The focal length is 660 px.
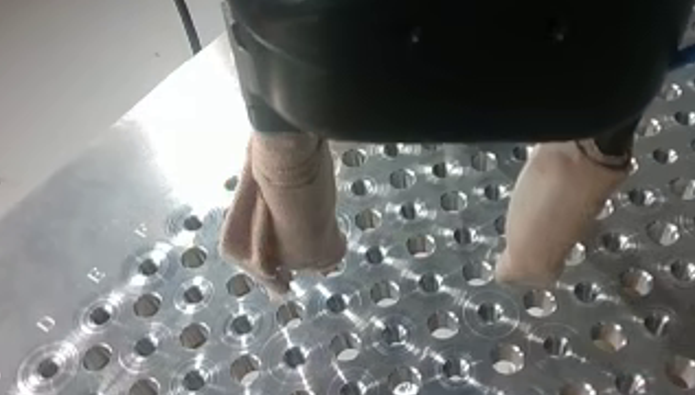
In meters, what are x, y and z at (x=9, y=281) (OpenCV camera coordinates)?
(-0.108, 0.027, 0.221)

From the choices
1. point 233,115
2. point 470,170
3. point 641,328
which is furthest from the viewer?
point 233,115

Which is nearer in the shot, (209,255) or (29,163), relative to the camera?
(209,255)

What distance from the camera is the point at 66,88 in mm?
1401

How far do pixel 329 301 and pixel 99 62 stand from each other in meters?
1.383

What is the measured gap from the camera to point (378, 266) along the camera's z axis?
0.204 metres

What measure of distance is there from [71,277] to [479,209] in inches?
5.21

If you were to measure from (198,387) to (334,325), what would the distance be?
41mm

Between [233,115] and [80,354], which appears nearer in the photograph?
[80,354]

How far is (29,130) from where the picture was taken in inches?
52.64

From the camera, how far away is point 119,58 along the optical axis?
1.442 metres

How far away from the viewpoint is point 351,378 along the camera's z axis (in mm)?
182

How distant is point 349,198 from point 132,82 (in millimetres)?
1265

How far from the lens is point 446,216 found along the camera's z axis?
212 millimetres

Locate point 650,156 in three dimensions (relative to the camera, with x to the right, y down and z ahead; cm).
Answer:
(10.0, -1.3, 21.5)

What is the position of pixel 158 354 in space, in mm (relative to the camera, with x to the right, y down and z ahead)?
(-54, 45, 197)

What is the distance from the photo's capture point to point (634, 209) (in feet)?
0.666

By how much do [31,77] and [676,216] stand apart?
1.477m

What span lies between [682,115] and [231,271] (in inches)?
6.36

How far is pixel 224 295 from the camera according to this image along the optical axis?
0.676ft

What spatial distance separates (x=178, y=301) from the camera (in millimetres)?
207

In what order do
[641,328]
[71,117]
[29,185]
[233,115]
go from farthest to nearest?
[71,117], [29,185], [233,115], [641,328]

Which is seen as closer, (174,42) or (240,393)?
(240,393)
